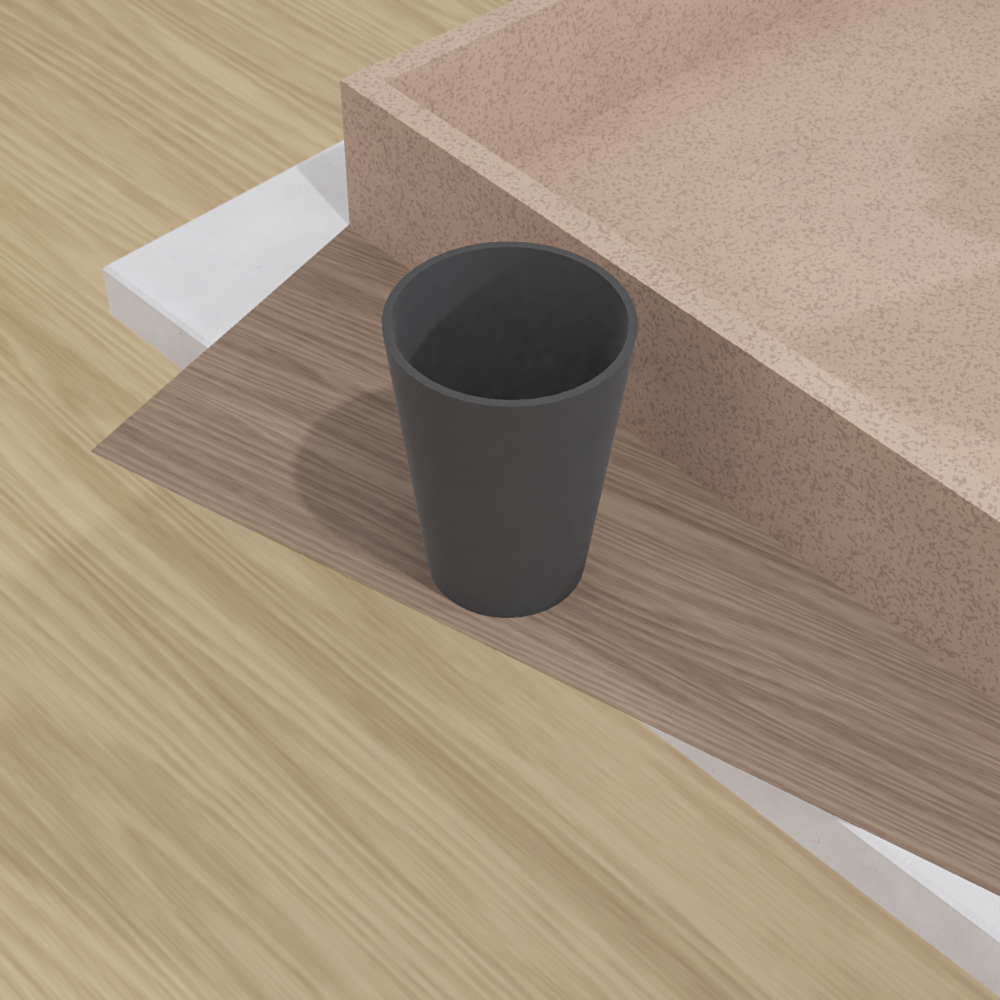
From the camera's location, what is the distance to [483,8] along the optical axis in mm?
2190

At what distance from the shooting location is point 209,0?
7.213ft

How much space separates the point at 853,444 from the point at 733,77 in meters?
0.333

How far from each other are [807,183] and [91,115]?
4.531 ft

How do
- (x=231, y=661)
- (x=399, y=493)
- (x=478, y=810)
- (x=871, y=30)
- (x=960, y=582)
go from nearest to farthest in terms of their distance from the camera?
1. (x=960, y=582)
2. (x=399, y=493)
3. (x=871, y=30)
4. (x=478, y=810)
5. (x=231, y=661)

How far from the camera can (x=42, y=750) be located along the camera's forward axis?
55.16 inches

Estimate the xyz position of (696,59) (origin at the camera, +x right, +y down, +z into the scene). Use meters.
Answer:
(0.097, -0.218, 0.879)

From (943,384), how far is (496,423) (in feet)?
0.810

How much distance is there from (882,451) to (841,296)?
0.593ft

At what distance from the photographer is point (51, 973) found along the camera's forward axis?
4.150 ft

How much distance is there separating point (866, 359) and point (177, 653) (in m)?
0.871

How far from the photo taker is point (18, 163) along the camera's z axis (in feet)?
6.412

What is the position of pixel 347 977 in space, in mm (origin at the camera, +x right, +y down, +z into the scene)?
(-108, 339, 1264)

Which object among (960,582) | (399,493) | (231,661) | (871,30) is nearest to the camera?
(960,582)

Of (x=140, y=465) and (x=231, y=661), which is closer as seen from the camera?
(x=140, y=465)

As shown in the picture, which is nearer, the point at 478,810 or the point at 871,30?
the point at 871,30

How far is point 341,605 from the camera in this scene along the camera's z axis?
4.950 ft

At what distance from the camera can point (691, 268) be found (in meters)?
0.769

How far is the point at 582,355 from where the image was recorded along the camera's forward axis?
614mm

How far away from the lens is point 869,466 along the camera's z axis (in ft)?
1.968

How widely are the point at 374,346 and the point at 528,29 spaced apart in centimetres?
16.4

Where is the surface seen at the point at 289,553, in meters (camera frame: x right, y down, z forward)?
(-0.183, 0.047, 1.550)
